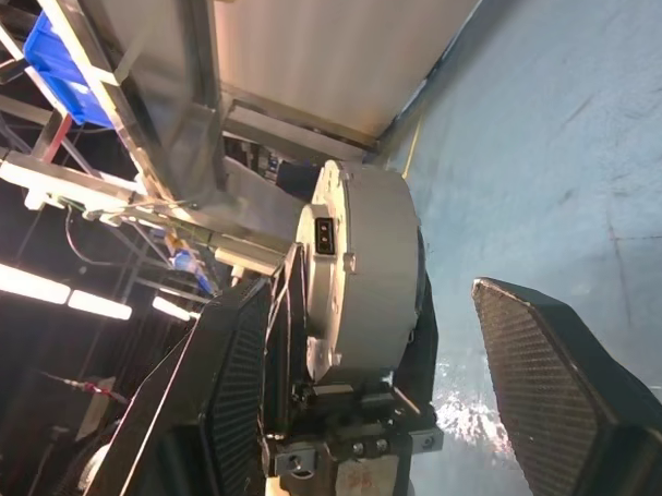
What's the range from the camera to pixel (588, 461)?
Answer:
The depth is 6.4 centimetres.
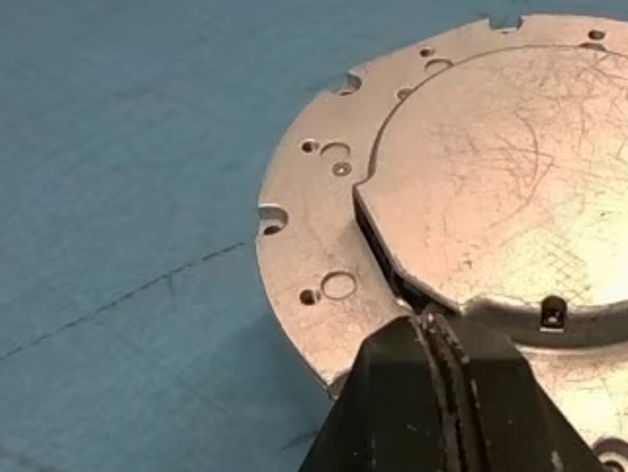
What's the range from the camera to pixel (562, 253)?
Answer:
The depth is 11.1 centimetres.
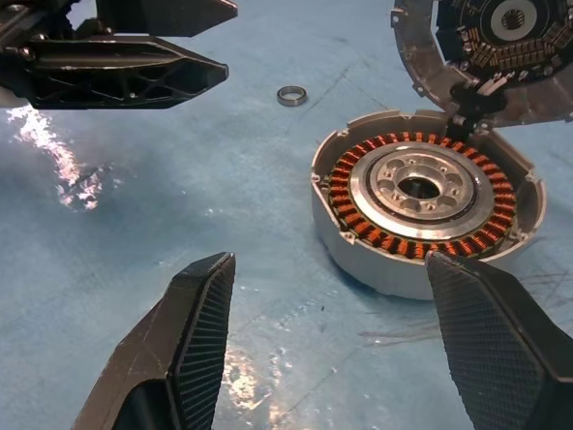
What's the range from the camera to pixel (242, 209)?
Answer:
The depth is 20.0 centimetres.
